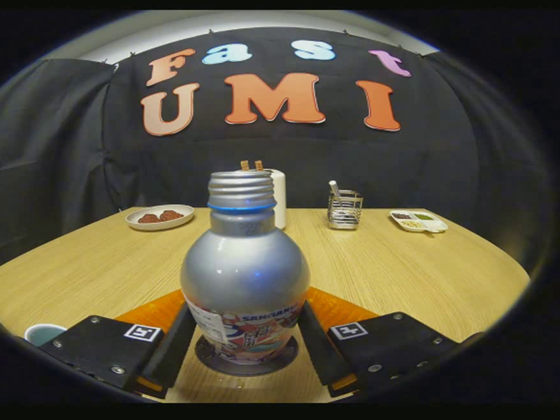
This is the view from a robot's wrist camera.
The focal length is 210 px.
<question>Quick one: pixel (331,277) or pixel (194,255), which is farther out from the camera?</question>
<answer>pixel (331,277)</answer>
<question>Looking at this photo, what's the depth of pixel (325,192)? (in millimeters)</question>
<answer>approx. 750 mm</answer>
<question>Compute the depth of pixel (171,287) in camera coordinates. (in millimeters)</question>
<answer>approx. 259 mm</answer>
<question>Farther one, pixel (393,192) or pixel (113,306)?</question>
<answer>pixel (393,192)</answer>
